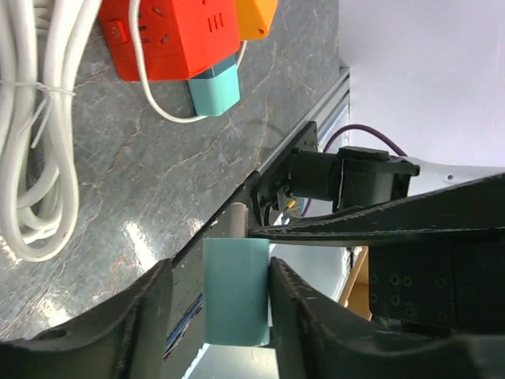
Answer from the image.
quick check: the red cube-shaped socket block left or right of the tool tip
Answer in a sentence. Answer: Pretty sure it's left.
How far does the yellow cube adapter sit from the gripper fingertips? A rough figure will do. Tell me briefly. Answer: Approximately 8 inches.
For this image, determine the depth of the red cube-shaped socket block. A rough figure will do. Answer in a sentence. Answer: It's 7 inches away.
